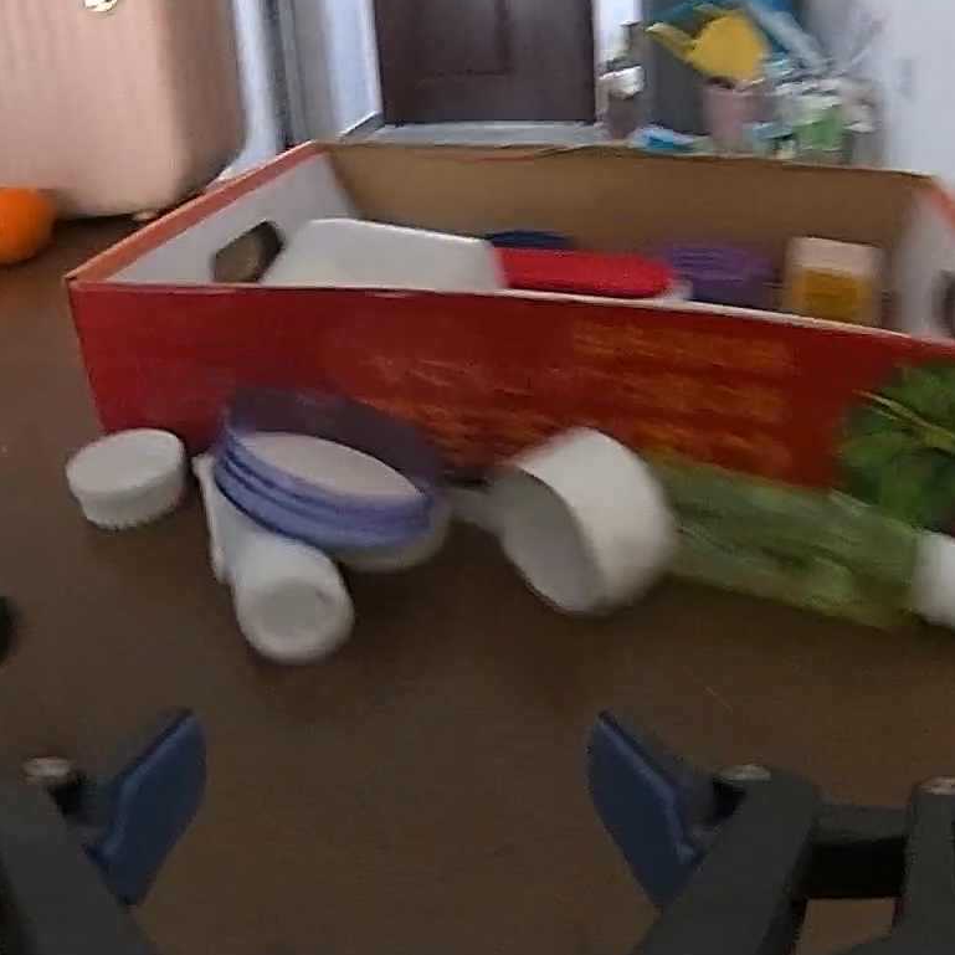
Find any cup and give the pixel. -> column 592, row 520
